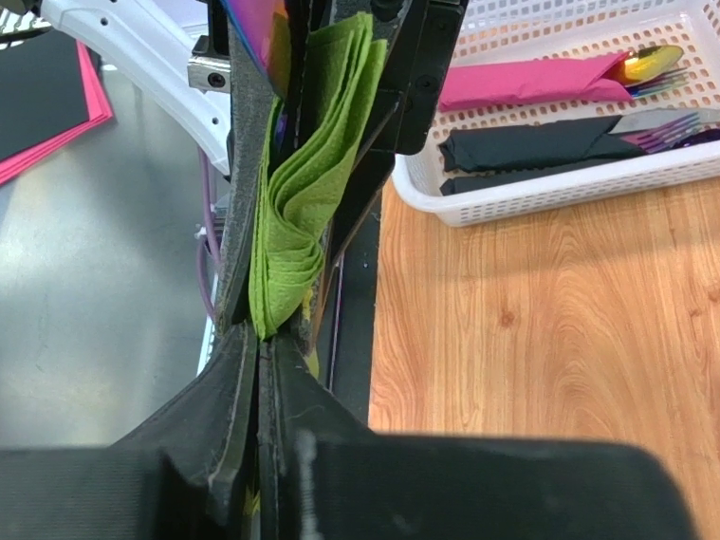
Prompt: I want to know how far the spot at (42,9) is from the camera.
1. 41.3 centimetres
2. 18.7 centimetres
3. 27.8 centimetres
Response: 1

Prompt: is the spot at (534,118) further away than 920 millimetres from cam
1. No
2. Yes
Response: 1

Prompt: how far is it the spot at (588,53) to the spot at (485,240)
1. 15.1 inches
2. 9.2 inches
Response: 2

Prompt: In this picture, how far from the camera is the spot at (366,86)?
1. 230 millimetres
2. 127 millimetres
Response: 2

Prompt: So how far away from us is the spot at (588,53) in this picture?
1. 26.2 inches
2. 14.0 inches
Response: 1

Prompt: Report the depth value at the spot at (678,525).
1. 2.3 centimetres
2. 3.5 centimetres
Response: 2

